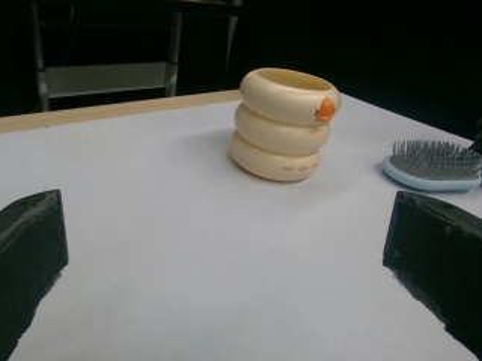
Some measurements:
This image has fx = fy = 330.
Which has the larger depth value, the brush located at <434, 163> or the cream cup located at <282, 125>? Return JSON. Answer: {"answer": "brush"}
